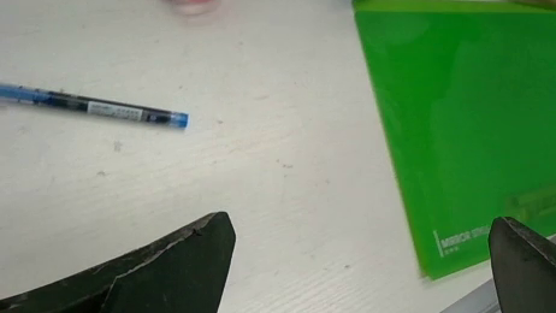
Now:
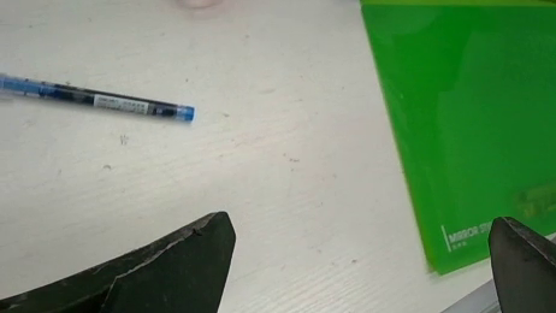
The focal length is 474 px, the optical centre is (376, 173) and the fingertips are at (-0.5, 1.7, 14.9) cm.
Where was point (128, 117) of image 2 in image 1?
[121, 124]
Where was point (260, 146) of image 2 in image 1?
[253, 152]
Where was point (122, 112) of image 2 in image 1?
[115, 119]
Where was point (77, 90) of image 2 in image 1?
[71, 98]
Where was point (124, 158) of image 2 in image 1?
[118, 164]
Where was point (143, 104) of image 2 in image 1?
[137, 110]
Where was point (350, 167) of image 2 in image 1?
[344, 173]
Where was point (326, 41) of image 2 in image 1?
[320, 48]
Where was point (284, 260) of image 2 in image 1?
[278, 266]
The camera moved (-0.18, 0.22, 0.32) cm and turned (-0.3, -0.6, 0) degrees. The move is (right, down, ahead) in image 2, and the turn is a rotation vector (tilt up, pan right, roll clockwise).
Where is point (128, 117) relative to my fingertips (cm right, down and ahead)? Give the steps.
Match in image 1: (121, 124)
Lens distortion: small
Without the rotation = (121, 124) rotated by (0.3, 0.6, 0) degrees = (127, 122)
Disparity in y = 122 − 117 = 5 px, too small to triangulate
Depth by eye ≈ 29.4 cm
Right of the camera = (x − centre x) × depth ÷ focal length = (128 − 376) × 29.4 ÷ 474 = -15.4 cm
Down from the camera = (y − centre y) × depth ÷ focal length = (117 − 173) × 29.4 ÷ 474 = -3.5 cm
Offset = (right, down, depth) − fingertips = (-15.4, -3.5, 29.4) − (-0.5, 1.7, 14.9) = (-14.9, -5.2, 14.5) cm
Between the fingers? no
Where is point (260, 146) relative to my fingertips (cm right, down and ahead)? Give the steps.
Match in image 1: (253, 152)
Lens distortion: small
Without the rotation = (253, 152) rotated by (0.3, 0.6, 0) degrees = (258, 150)
Disparity in y = 150 − 146 = 4 px, too small to triangulate
Depth by eye ≈ 33.2 cm
Right of the camera = (x − centre x) × depth ÷ focal length = (260 − 376) × 33.2 ÷ 474 = -8.1 cm
Down from the camera = (y − centre y) × depth ÷ focal length = (146 − 173) × 33.2 ÷ 474 = -1.9 cm
Offset = (right, down, depth) − fingertips = (-8.1, -1.9, 33.2) − (-0.5, 1.7, 14.9) = (-7.6, -3.6, 18.3) cm
Between the fingers? no
